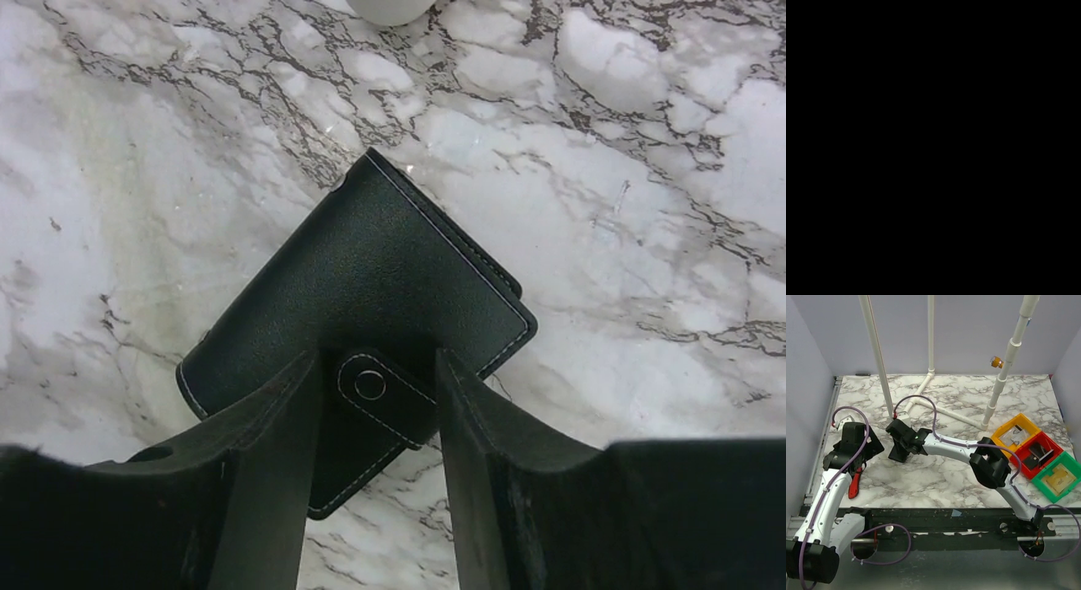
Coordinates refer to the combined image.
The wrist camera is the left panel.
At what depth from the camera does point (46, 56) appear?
0.569 feet

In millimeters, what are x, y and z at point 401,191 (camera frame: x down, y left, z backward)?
(-33, -2, -148)

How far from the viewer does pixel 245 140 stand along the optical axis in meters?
0.170

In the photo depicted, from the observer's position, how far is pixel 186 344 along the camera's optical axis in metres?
0.184

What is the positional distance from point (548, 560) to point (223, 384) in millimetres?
137

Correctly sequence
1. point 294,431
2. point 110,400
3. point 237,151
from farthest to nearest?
point 110,400 > point 237,151 > point 294,431

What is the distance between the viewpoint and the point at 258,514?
7.8cm

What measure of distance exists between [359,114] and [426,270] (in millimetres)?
61

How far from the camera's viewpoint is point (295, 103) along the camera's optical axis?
0.546 ft

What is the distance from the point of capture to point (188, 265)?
17.9 centimetres

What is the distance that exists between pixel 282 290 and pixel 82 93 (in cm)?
10.8

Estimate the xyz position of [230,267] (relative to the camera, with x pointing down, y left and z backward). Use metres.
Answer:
(-0.011, 0.061, -0.178)

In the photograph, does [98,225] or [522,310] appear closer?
[522,310]

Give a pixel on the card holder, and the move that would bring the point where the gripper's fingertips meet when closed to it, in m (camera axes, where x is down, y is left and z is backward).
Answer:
[370,272], offset (-0.028, 0.002, -0.004)

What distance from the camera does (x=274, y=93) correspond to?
16.7cm

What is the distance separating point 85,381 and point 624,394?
0.677 feet

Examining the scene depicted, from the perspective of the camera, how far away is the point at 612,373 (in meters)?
0.168

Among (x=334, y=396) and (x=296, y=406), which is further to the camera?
(x=334, y=396)
